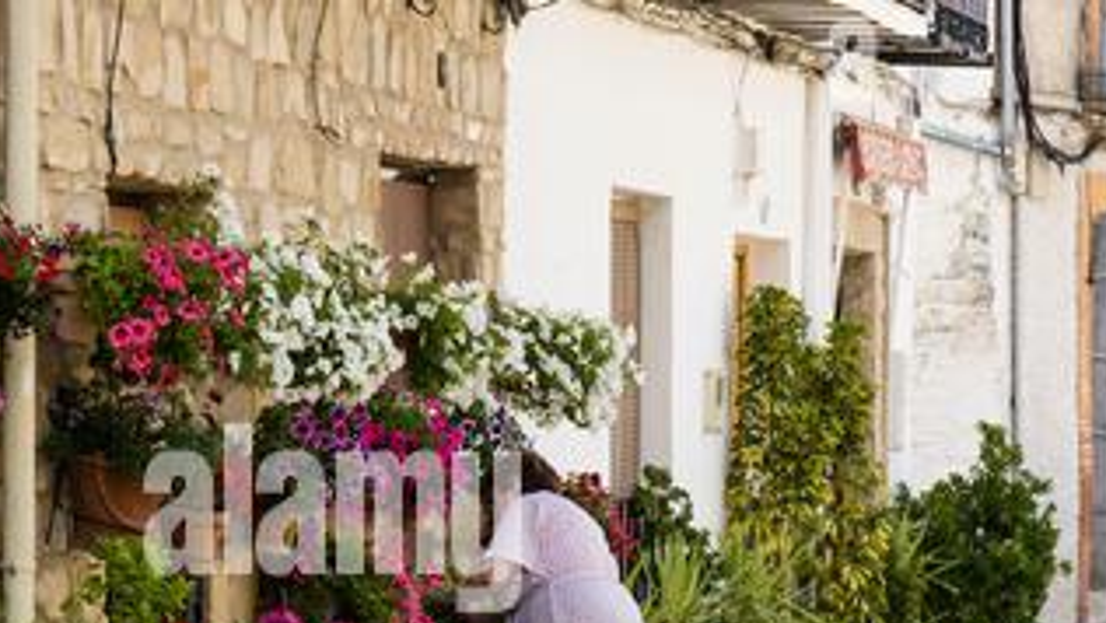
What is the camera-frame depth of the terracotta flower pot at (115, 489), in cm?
1182.8
